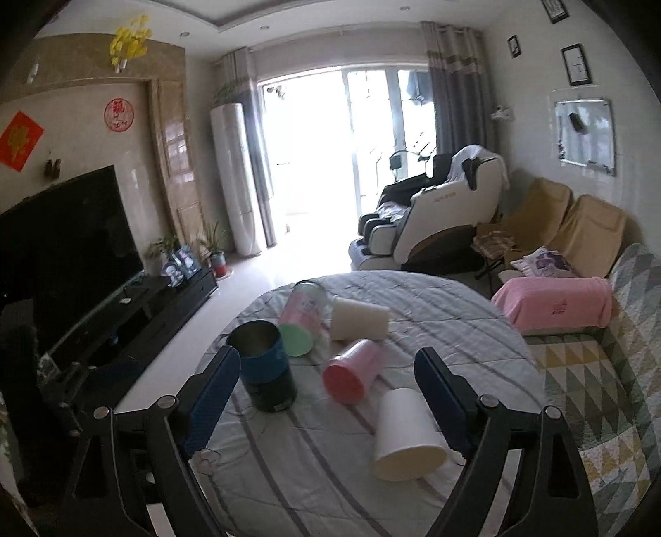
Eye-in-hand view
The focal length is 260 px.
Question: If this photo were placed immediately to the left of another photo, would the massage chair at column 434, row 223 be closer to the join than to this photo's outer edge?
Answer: Yes.

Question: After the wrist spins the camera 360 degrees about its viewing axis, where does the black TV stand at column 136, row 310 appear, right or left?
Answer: Left.

